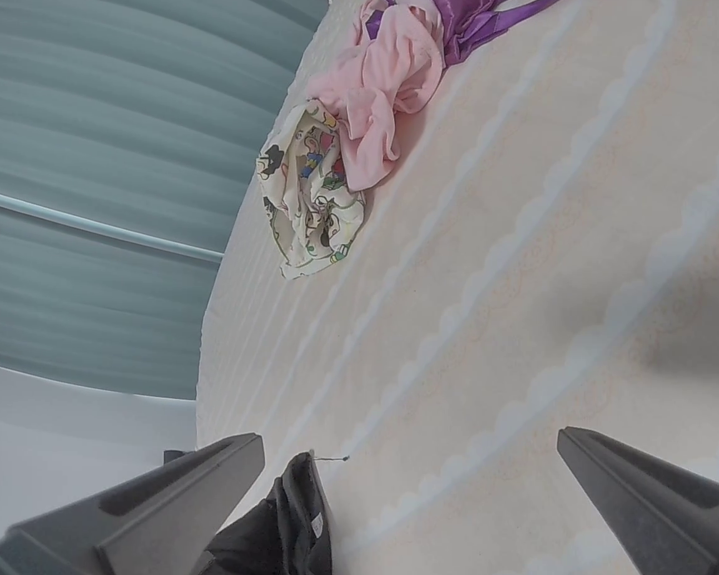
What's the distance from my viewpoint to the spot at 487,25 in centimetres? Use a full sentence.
The spot at 487,25 appears at a camera distance of 22.0 centimetres.
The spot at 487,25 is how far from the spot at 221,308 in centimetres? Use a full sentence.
The real-world distance between the spot at 221,308 and the spot at 487,25 is approximately 116.5 centimetres.
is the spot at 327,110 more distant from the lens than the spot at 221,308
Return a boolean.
false
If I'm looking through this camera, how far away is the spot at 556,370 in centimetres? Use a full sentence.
The distance between the lens and the spot at 556,370 is 14.2 centimetres.
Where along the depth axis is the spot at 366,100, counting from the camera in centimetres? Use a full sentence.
From the look of it, the spot at 366,100 is 28.3 centimetres from the camera.
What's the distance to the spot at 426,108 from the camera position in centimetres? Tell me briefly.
The spot at 426,108 sits 28.9 centimetres from the camera.
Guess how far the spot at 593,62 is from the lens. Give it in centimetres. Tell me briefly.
The spot at 593,62 is at a depth of 14.2 centimetres.
